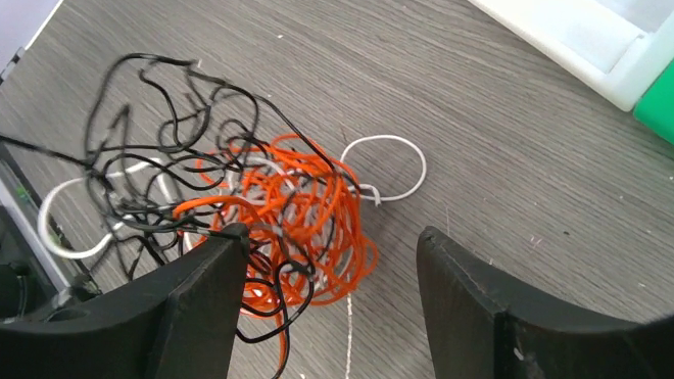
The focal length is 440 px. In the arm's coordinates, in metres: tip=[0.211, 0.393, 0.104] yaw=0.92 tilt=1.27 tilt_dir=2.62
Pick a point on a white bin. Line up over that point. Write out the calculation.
White bin: at (583, 17)
Going straight down, the gripper lands at: (401, 276)
Offset right in the picture: about 0.098 m
Offset up in the picture: about 0.095 m
Picture right, in the arm's axes = (cos(yaw), sin(yaw)) = (cos(0.92), sin(0.92)) = (0.606, 0.796)
Picture up, in the arm's axes = (-sin(yaw), cos(yaw)) = (-0.796, 0.606)
Move = offset right * picture right + offset up * picture up = 0.098 * (0.606, 0.796) + 0.095 * (-0.796, 0.606) = (-0.016, 0.136) m
New position = tip + move = (0.211, 0.393) + (-0.016, 0.136) = (0.195, 0.529) m
Length of the move = sqrt((-0.016)^2 + 0.136^2) = 0.137 m
Lined up before moving (within 0.02 m)? 0.137 >= 0.02, so no
